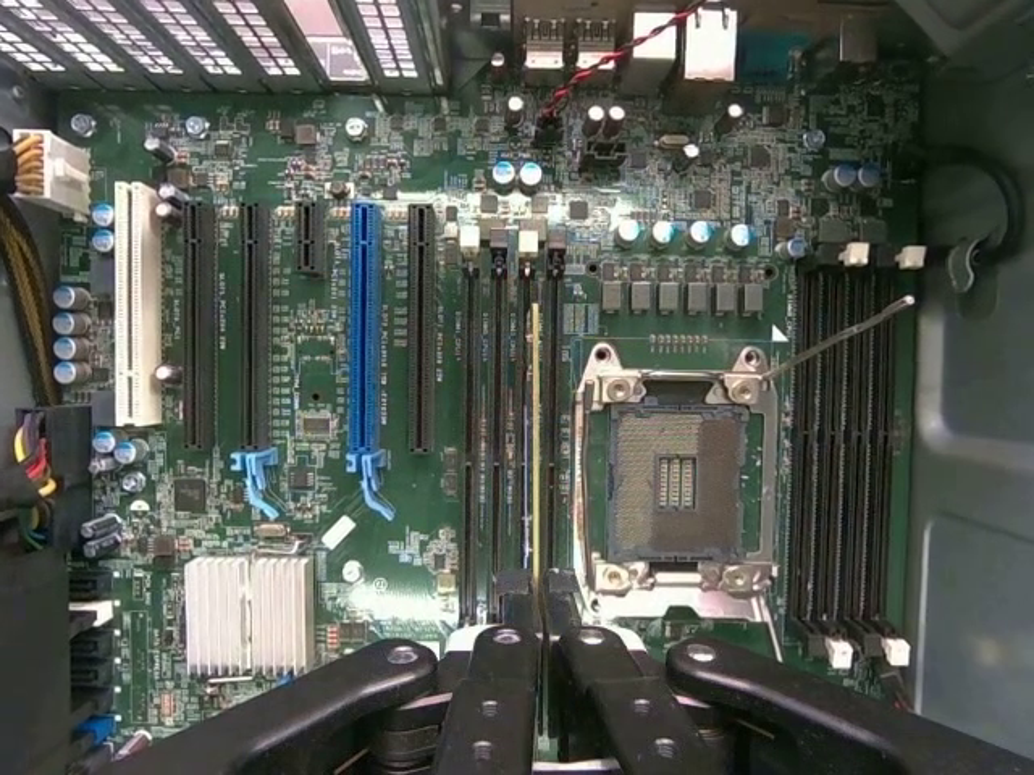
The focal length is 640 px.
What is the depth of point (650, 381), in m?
0.24
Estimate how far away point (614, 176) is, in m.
0.24
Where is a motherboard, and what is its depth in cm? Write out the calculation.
Position in the image: (417, 347)
Opposite edges: (92, 415), (912, 385)
Size in pixels = √((912 - 92)² + (415 - 385)²) = 821 px
Actual size ≈ 30.7 cm
Distance = focal length × actual size / size in pixels = 640 × 30.7 / 821 = 23.9 cm
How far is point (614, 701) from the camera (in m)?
0.09
